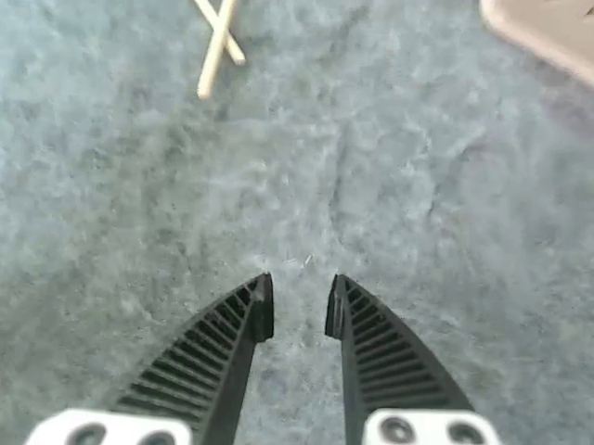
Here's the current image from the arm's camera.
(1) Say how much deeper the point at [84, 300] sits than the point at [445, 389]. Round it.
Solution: 0.11 m.
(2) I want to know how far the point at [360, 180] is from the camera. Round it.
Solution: 0.19 m.
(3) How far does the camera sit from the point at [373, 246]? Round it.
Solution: 0.19 m.
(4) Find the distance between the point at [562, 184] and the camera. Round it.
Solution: 0.19 m.
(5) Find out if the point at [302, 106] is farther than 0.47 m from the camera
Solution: No.
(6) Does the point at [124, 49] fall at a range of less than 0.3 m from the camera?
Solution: Yes.
